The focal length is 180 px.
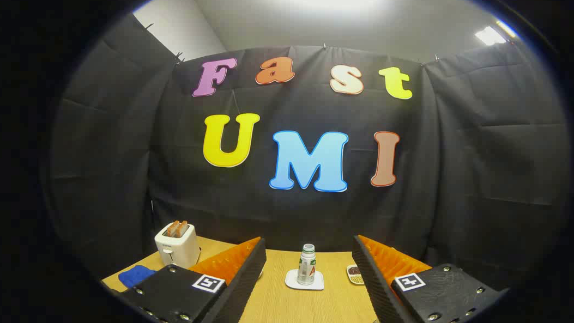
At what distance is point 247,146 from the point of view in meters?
0.77

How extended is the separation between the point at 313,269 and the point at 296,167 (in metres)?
0.46

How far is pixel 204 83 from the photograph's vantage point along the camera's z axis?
2.660ft

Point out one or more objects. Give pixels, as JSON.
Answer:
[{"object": "worktop", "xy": [318, 309]}]

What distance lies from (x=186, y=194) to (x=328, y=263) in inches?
30.04

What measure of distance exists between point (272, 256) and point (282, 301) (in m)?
0.32

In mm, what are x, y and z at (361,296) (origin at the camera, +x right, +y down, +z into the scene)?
(213, 487, 364)

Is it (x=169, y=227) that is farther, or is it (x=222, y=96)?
(x=222, y=96)

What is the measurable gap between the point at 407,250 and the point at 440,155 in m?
0.59

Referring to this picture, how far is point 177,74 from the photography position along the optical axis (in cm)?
84.1

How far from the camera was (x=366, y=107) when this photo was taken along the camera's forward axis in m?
0.72

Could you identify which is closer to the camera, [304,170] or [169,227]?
[169,227]

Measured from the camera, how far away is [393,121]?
702 mm

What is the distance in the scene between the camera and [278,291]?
1.392 feet

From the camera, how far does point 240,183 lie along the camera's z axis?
76.5 centimetres

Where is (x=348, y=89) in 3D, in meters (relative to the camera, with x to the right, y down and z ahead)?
(0.269, -0.389, 0.728)

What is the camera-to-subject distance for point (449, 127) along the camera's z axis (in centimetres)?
58.1

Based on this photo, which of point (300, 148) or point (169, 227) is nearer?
point (169, 227)
